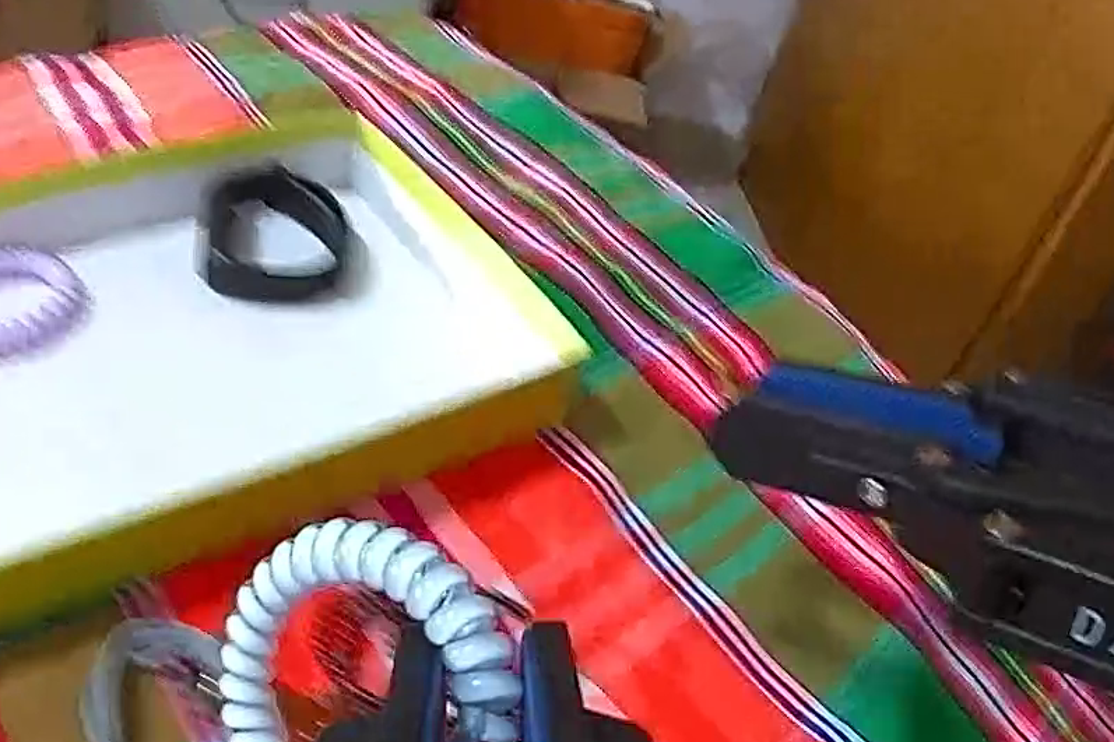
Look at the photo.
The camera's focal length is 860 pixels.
In a selfie-style mirrored version of this photo, is the black wristband on the right side?
[1] no
[2] yes
2
If the black wristband were shoved to the left across the picture, would it head toward the middle or the edge?
[1] the middle
[2] the edge
2
